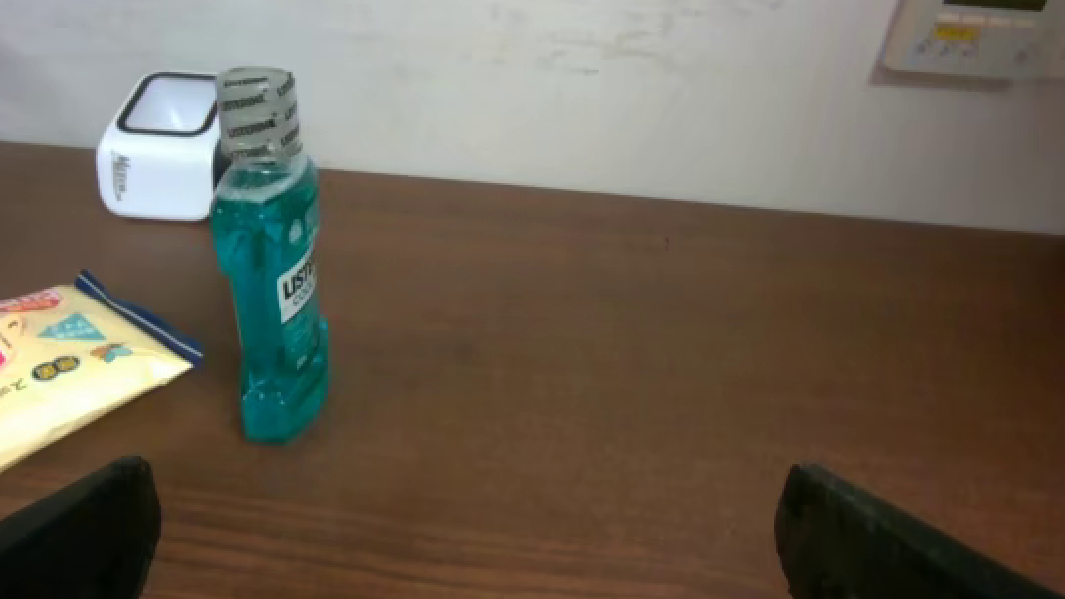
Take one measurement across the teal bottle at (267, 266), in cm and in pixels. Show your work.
Actual size ≈ 17.7 cm
Edge pixels: (254, 69), (280, 440)
Apparent size = √((280 − 254)² + (440 − 69)²) = 372 px
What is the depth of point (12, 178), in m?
0.570
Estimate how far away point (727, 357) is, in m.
0.418
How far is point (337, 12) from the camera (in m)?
0.568
